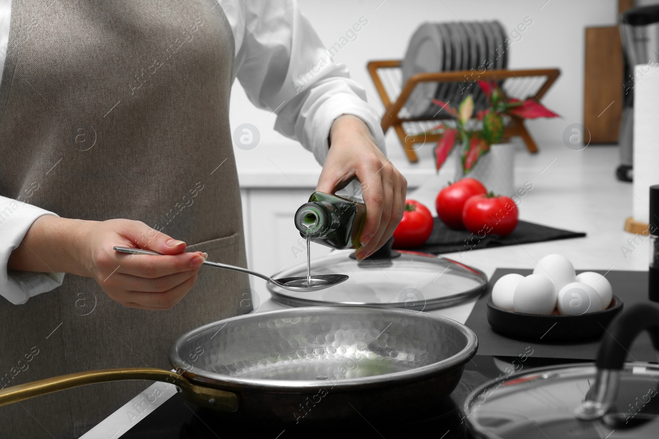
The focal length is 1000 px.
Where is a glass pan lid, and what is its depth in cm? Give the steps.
Pixel: (388, 282)
Opposite edges: (267, 284), (487, 280)
Size in the image = √((487 - 267)² + (284 - 280)²) = 220 px
Real size ≈ 24.3 cm
Distance from the camera = focal length × real size / size in the image = 1000 × 24.3 / 220 = 110.5 cm
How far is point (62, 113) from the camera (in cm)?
100.5
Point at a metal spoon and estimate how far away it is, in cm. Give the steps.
Pixel: (283, 282)
Opposite edges: (115, 248), (346, 279)
Size in the image = √((346 - 115)² + (279 - 248)²) = 233 px
Real size ≈ 22.4 cm
Distance from the camera = focal length × real size / size in the image = 1000 × 22.4 / 233 = 96.1 cm
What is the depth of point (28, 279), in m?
0.946
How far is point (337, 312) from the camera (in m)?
0.890
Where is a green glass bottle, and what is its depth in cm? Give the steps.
Pixel: (331, 220)
Opposite edges: (295, 215), (363, 224)
Size in the image = √((363 - 295)² + (224 - 215)²) = 69 px
Real size ≈ 6.3 cm
Distance from the camera = focal length × real size / size in the image = 1000 × 6.3 / 69 = 91.3 cm
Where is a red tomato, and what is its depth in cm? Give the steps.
Pixel: (490, 215)
Opposite edges: (462, 214), (519, 216)
Size in the image = √((519 - 462)² + (216 - 214)²) = 57 px
Real size ≈ 8.1 cm
Distance from the camera = focal length × real size / size in the image = 1000 × 8.1 / 57 = 142.1 cm
